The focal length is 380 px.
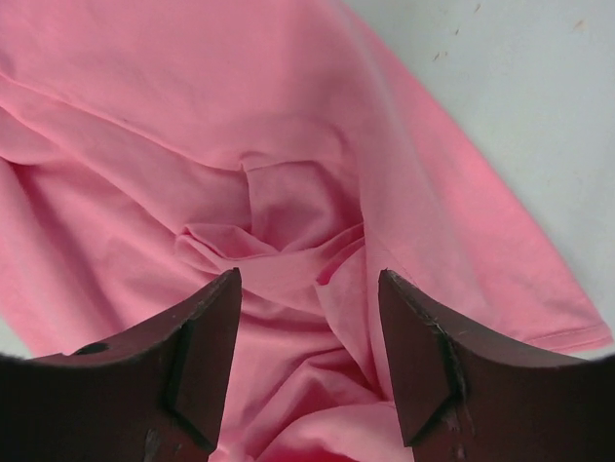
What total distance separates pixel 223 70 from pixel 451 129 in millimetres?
122

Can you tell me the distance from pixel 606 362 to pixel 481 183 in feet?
0.597

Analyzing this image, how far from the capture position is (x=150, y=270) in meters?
0.208

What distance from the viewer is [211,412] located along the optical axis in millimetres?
104

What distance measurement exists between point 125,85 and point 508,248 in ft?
0.725

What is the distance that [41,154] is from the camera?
0.197 metres

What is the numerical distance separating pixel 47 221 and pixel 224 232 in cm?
9.7

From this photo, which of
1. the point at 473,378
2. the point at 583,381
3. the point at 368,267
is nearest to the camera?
the point at 583,381

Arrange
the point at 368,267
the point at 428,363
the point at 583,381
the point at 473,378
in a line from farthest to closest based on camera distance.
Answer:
the point at 368,267
the point at 428,363
the point at 473,378
the point at 583,381

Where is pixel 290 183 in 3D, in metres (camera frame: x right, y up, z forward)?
(-0.009, 0.025, 0.202)

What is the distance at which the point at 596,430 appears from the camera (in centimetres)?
3.9

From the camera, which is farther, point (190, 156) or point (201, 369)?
point (190, 156)

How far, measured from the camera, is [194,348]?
0.295 feet

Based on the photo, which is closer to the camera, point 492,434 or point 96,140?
point 492,434

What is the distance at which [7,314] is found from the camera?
210 mm

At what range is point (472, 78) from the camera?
0.644 feet

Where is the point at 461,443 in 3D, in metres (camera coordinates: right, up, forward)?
(0.029, -0.040, 0.071)

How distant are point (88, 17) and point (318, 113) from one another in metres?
0.123

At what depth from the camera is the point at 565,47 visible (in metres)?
0.195

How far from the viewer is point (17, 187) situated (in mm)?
199

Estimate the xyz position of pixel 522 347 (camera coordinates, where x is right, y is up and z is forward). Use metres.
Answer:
(0.043, -0.023, 0.075)

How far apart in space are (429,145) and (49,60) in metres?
0.198
